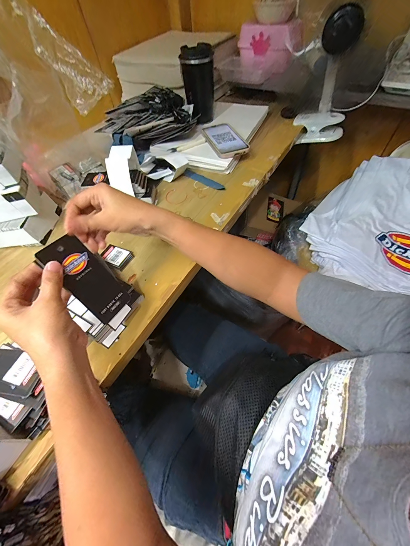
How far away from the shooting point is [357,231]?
68.3 centimetres

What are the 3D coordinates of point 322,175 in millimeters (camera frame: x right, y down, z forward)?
(501, -417, 956)

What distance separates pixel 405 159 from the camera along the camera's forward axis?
2.373ft

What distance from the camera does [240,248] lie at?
307 millimetres

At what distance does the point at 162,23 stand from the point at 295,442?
49.31 inches

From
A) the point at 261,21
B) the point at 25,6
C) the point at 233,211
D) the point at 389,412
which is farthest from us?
the point at 261,21

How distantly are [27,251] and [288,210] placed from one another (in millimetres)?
994

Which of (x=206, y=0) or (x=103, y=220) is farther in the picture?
(x=206, y=0)

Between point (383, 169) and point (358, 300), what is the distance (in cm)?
72.9

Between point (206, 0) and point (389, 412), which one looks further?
point (206, 0)

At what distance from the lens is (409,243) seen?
2.334 ft

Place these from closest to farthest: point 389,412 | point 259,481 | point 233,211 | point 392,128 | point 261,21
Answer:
point 389,412
point 259,481
point 233,211
point 261,21
point 392,128

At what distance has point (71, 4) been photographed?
590 millimetres

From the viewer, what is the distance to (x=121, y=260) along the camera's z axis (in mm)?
396

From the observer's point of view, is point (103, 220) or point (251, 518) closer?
point (251, 518)

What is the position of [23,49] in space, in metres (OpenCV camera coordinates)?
(-0.254, -0.312, 0.314)

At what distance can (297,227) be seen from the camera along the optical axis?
0.76m

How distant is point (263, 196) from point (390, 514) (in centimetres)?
100.5

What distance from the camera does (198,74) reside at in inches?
22.01

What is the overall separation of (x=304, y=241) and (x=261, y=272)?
0.50m

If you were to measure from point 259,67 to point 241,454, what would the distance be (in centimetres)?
103.6

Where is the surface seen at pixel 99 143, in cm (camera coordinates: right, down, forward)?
(-30.3, -37.4, 64.6)

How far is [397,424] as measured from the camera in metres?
0.17
